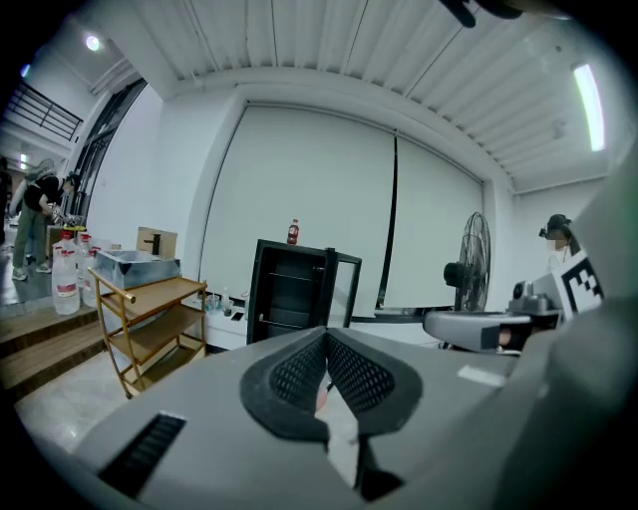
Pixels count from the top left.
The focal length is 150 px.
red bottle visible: Yes.
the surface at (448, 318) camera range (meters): 0.12
